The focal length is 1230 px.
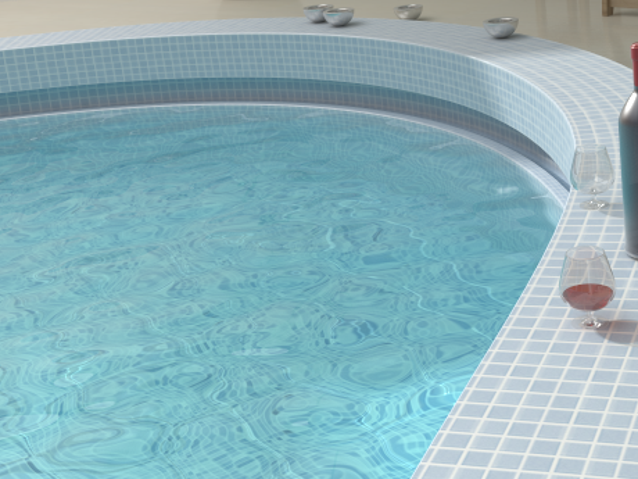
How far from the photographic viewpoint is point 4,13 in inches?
297

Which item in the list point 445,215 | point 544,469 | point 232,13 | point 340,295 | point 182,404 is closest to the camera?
point 544,469

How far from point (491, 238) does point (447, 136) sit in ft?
3.83

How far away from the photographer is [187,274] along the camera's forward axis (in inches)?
145

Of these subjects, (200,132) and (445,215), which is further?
(200,132)

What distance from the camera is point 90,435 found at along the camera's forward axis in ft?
9.21

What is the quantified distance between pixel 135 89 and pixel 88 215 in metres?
1.69

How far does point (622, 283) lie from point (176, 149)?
2.97 meters

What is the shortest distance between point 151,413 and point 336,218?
1274 mm

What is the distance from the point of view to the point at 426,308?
3208 mm

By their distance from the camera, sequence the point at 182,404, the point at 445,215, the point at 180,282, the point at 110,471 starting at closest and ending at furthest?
the point at 110,471, the point at 182,404, the point at 180,282, the point at 445,215

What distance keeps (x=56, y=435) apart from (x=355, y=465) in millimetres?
719

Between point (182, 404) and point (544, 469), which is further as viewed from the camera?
point (182, 404)

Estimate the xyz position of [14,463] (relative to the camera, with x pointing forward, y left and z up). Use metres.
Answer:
(2.74, 0.64, -0.47)

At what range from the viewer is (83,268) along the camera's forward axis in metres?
3.83

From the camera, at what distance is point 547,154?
13.9 feet

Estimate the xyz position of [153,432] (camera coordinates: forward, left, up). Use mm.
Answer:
(2778, 357, -416)

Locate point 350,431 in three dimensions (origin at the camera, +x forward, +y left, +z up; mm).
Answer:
(2660, -69, -403)

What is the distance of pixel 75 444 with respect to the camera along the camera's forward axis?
2.77 meters

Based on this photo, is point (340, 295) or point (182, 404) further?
point (340, 295)

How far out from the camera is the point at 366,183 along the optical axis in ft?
14.1

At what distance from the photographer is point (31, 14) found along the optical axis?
737cm

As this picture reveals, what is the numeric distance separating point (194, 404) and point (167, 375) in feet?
0.63
